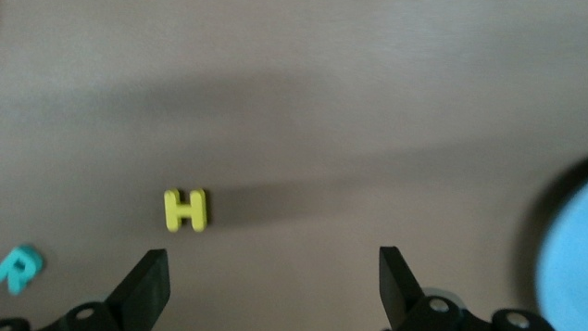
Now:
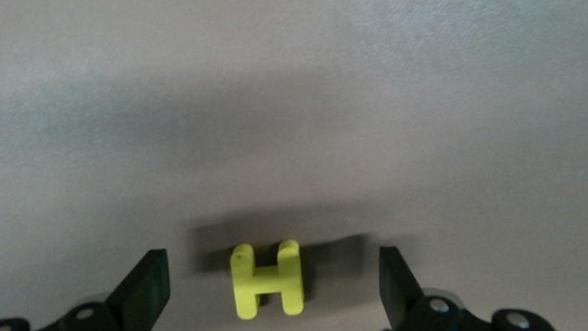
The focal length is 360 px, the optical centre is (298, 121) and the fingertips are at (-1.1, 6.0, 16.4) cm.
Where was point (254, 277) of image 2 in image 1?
[177, 207]
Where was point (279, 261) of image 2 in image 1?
[191, 199]
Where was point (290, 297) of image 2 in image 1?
[196, 221]
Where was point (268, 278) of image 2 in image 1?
[184, 208]
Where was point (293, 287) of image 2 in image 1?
[198, 215]
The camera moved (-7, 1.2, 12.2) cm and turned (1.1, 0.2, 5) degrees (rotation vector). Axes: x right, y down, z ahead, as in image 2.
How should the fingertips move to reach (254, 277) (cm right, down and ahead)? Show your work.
Same point in image 1: (177, 207)
Lens distortion: small
Corrected for the turn = (177, 207) rotated by (-1.1, -0.2, -5) degrees = (183, 225)
Shift in x = 183 − 254 = -71 px
Pixels from centre = 183 − 298 = -115 px
Depth = (focal length × move right − pixels from centre × move ahead) ÷ shift = (360 × (-7) − (-115) × 12.2) ÷ (-71) = (-2520 − (-1403)) ÷ (-71) = -1117 ÷ (-71) = 15.7 cm
Right of the camera = (x − centre x) × depth ÷ focal length = (254 − 298) × 15.7 ÷ 360 = -1.9 cm
Down from the camera = (y − centre y) × depth ÷ focal length = (277 − 121) × 15.7 ÷ 360 = 6.8 cm
From the fingertips = (right, down, depth) − fingertips = (-1.9, 6.8, 15.7) − (-1.1, 6.0, 16.4) = (-0.8, 0.8, -0.7) cm
Would closing now pinch that exact spot? yes
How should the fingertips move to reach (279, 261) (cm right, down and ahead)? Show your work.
Same point in image 1: (191, 199)
Lens distortion: small
Corrected for the turn = (191, 199) rotated by (-1.1, -0.2, -5) degrees = (197, 215)
Shift in x = 197 − 279 = -82 px
Pixels from centre = 197 − 298 = -101 px
Depth = (focal length × move right − pixels from centre × move ahead) ÷ shift = (360 × (-7) − (-101) × 12.2) ÷ (-82) = (-2520 − (-1232.2)) ÷ (-82) = -1287.8 ÷ (-82) = 15.7 cm
Right of the camera = (x − centre x) × depth ÷ focal length = (279 − 298) × 15.7 ÷ 360 = -0.8 cm
Down from the camera = (y − centre y) × depth ÷ focal length = (261 − 121) × 15.7 ÷ 360 = 6.1 cm
From the fingertips = (right, down, depth) − fingertips = (-0.8, 6.1, 15.7) − (-1.1, 6.0, 16.4) = (0.3, 0.1, -0.7) cm
Would closing now pinch that exact spot? yes
